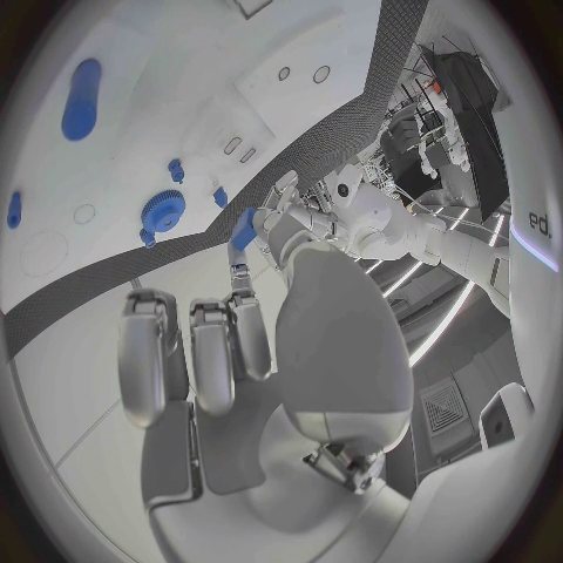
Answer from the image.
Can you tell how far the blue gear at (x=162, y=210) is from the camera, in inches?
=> 6.5
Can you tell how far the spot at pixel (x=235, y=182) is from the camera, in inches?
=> 10.0
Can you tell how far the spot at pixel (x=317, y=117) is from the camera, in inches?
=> 7.7
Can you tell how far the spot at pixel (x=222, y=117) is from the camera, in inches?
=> 4.8
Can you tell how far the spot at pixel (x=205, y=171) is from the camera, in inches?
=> 7.1
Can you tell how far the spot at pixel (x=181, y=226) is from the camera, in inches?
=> 10.2
